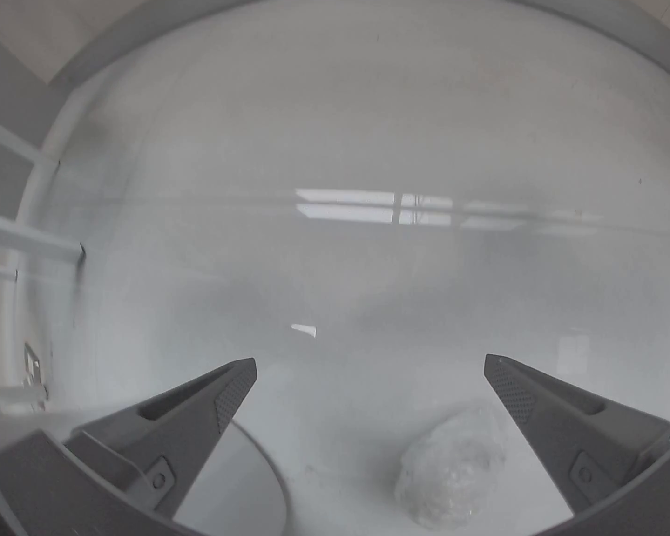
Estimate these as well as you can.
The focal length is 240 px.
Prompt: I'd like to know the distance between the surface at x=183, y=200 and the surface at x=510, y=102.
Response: around 15 in

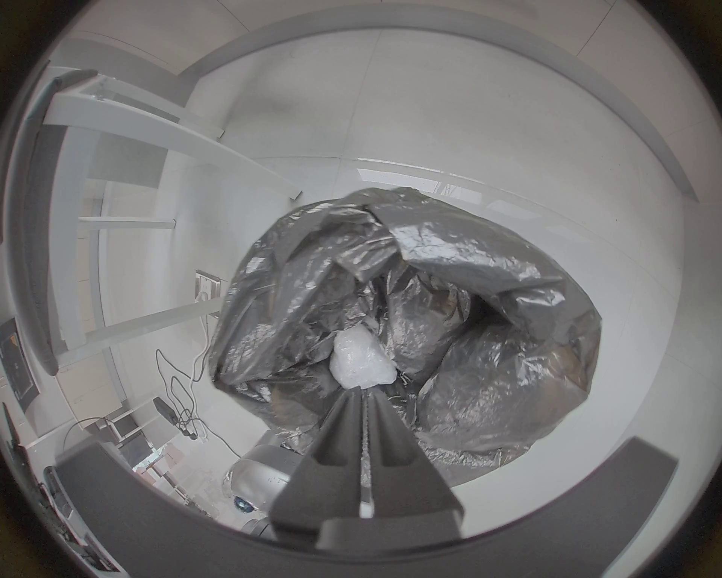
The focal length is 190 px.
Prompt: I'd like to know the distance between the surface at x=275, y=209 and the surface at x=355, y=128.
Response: around 10 in

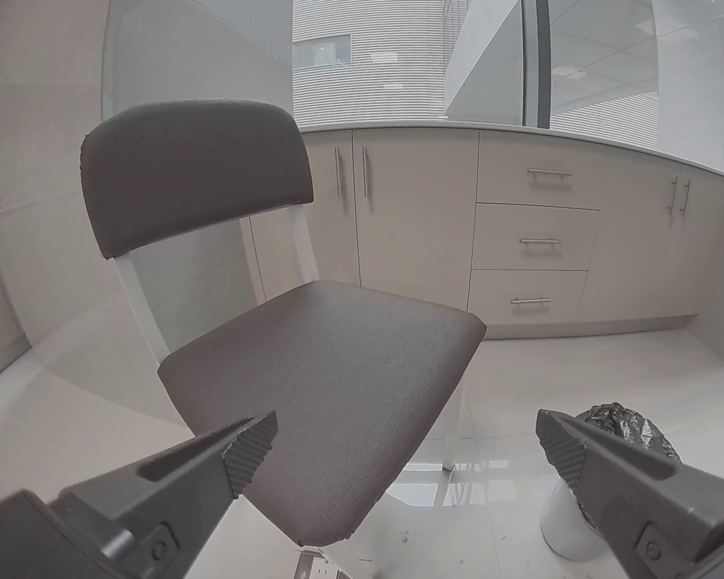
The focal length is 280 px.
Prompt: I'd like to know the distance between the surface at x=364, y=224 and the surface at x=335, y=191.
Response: around 6 in

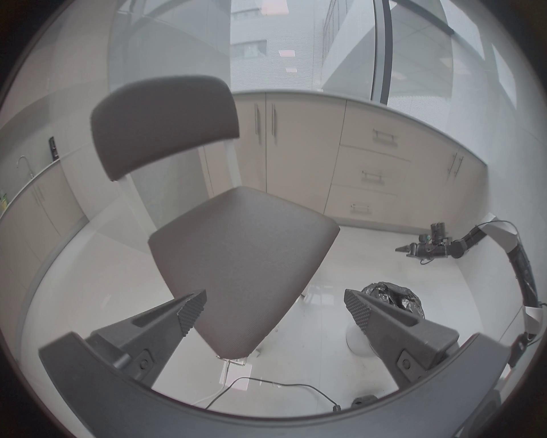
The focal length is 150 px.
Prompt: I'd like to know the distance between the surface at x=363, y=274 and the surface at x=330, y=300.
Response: around 11 in

